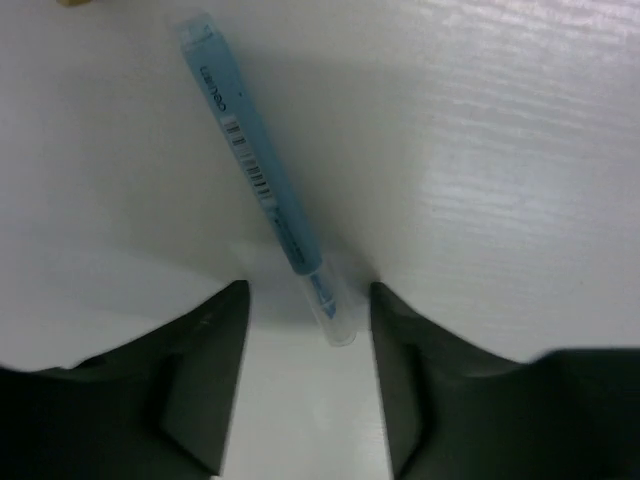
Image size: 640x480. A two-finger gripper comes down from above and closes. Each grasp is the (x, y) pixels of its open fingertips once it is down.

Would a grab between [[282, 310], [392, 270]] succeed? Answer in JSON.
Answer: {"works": false, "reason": "slips"}

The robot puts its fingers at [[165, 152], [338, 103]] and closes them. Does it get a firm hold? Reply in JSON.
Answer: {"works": true}

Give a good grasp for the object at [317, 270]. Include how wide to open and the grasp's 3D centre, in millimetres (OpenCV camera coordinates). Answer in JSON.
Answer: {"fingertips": [[242, 234], [342, 205]], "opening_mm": 36, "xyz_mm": [-11, -8, 130]}

